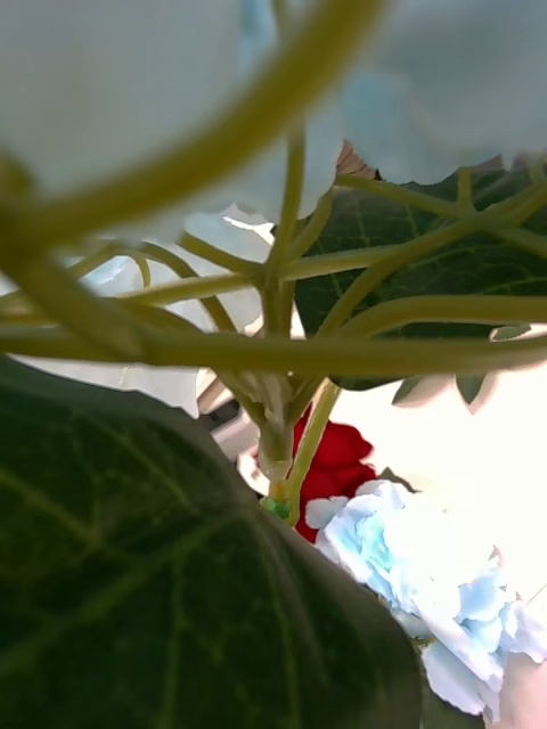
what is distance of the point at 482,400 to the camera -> around 39.6 centimeters
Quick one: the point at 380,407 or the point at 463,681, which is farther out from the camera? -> the point at 380,407
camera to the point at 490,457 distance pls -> around 36.4 centimeters
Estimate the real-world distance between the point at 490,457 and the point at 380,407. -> around 13.1 centimeters
